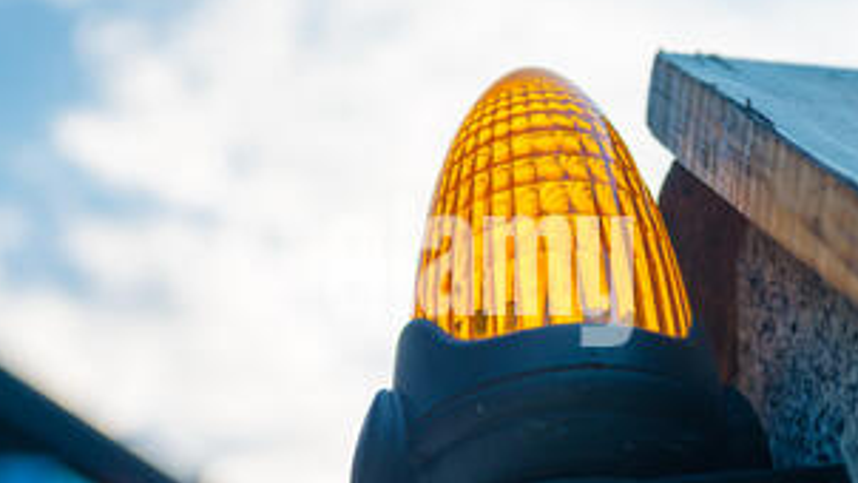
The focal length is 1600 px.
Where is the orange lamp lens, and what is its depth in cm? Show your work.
Position in the image: (544, 223)
Endpoints: (467, 115), (677, 336)
Size in the image = √((677 - 467)² + (336 - 115)²) = 305 px
True size ≈ 9.8 cm
Distance from the camera = focal length · true size / size in the image = 1600 · 9.8 / 305 = 51.4 cm
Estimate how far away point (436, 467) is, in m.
0.502
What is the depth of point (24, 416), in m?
0.719
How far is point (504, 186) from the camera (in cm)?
51.9
